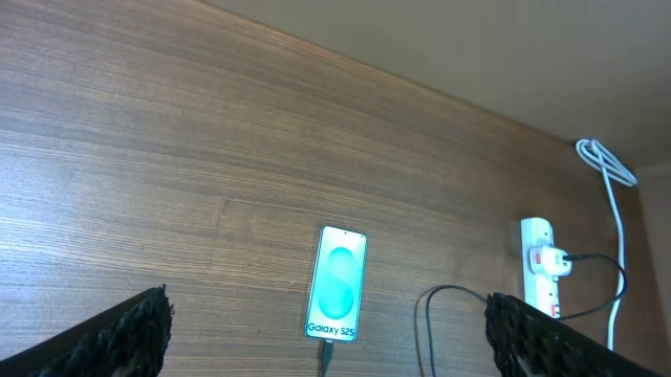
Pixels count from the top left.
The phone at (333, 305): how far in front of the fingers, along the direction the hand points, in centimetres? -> 26.5
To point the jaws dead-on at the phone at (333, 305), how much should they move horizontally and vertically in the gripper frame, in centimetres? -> left 0.3, down 26.4
